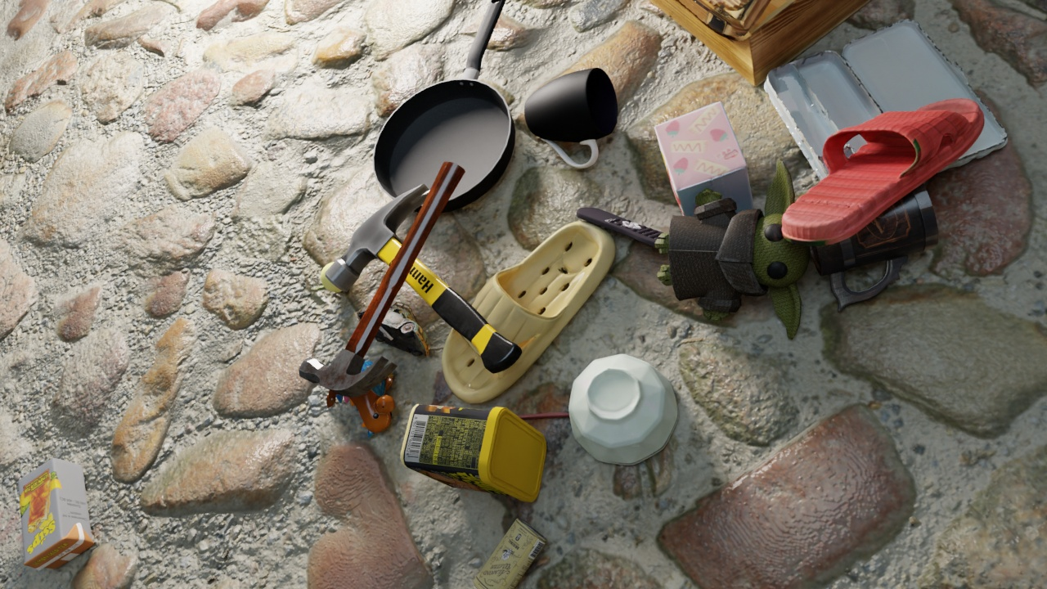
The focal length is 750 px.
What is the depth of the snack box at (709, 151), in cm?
83.7
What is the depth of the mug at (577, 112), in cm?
95.0
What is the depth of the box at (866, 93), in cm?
83.2
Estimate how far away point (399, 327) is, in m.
0.90
